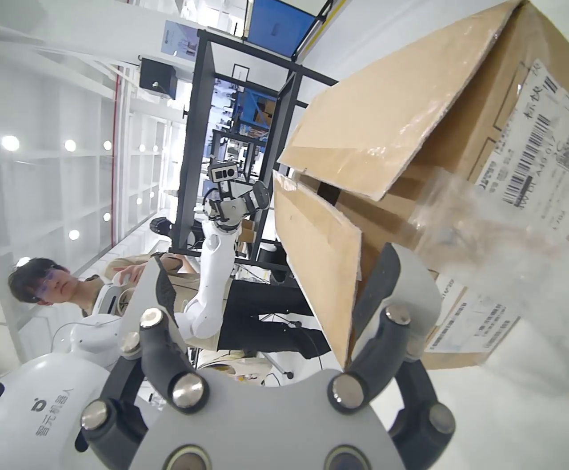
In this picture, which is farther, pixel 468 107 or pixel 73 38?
pixel 73 38

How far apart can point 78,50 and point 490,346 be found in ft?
15.026

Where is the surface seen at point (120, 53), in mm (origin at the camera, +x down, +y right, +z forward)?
(-2593, -2168, 2730)

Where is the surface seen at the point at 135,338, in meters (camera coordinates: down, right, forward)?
(0.035, -0.050, 0.076)

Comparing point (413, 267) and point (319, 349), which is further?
point (319, 349)

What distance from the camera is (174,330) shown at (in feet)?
0.256

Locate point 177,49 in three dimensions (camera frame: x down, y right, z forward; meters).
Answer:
(-2.730, -1.415, 2.873)

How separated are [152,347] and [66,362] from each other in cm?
48.3

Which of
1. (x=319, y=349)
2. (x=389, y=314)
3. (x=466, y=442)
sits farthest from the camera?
(x=319, y=349)

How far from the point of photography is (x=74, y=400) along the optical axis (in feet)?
1.045

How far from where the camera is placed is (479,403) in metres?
0.199

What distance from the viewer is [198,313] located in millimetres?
655

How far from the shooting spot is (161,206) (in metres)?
5.597

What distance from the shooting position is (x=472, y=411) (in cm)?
20.3

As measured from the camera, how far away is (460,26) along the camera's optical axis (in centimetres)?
10.8

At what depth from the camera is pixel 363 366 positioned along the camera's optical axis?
6.2 cm

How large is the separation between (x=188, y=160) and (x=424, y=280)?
0.862 metres

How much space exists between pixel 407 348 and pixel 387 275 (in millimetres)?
26

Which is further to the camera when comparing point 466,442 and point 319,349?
point 319,349

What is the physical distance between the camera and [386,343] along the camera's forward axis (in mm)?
66

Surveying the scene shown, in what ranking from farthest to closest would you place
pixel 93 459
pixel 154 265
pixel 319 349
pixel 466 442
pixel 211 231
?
pixel 319 349
pixel 211 231
pixel 93 459
pixel 466 442
pixel 154 265

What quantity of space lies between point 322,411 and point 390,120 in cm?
15.4

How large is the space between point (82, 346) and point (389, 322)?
66.6cm
